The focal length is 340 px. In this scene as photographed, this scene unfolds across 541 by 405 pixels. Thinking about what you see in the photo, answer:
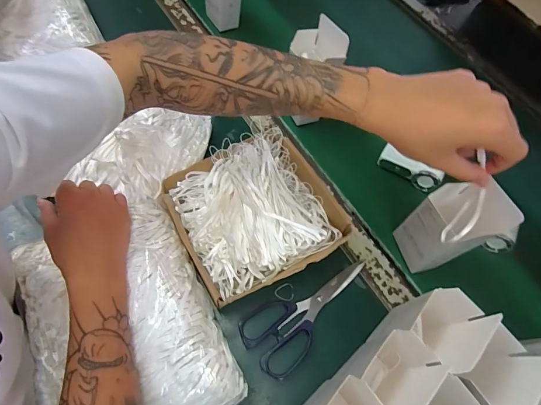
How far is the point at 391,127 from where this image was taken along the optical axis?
304mm

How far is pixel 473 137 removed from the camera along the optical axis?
0.950 feet

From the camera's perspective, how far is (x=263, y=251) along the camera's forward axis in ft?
1.40

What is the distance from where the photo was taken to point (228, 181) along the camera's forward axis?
46.9 centimetres

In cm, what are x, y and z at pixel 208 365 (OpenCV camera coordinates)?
(-6.6, 17.2, 35.1)

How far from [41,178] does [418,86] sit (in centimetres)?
33.1

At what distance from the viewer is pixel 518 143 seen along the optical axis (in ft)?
0.96

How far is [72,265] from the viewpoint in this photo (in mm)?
325

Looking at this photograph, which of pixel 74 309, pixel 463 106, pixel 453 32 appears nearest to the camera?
pixel 463 106

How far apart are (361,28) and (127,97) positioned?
64.7 cm

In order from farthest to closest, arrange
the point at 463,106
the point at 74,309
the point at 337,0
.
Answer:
the point at 337,0, the point at 74,309, the point at 463,106

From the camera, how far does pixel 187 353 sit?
0.35m

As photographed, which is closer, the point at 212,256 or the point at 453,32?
the point at 212,256

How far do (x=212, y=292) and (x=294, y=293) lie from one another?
104 mm

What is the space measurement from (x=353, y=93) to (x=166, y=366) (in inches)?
12.62

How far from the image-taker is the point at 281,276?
0.41m

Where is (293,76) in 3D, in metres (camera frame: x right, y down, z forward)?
(0.019, -0.110, 0.301)

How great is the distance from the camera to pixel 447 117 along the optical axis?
0.933 ft

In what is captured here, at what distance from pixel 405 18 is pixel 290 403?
29.77 inches

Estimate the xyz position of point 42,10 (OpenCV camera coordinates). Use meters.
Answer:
(-0.374, -0.316, 0.551)

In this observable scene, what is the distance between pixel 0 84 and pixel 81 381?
0.822 ft

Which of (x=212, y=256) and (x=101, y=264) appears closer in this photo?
(x=101, y=264)
